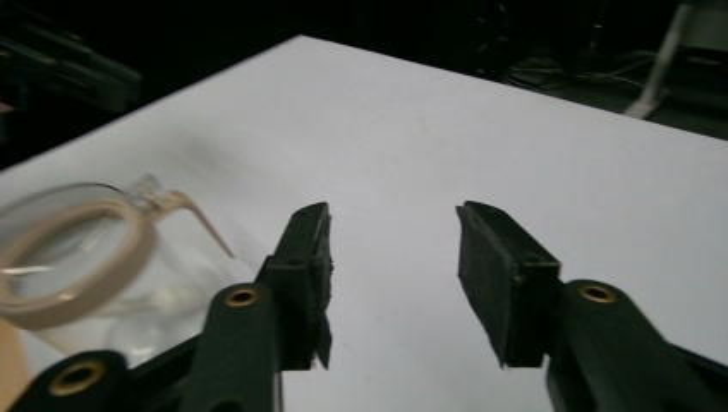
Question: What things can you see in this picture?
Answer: A white tabletop, a clear container with a beige ring and clasp, two black gripper fingers, and some cables and a metal leg in the dark background.

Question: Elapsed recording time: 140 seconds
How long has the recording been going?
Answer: 140 seconds

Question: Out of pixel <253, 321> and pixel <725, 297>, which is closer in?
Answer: Closer: pixel <253, 321>

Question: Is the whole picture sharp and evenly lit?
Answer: No, the clear container on the left looks blurry, and the background is very dark compared with the pale table.

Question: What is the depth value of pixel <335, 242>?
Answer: About 29.8 cm.

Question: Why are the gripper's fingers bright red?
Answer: They aren't red; the gripper's fingers are black.

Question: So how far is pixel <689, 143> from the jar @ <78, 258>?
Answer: It's about 47.1 cm.

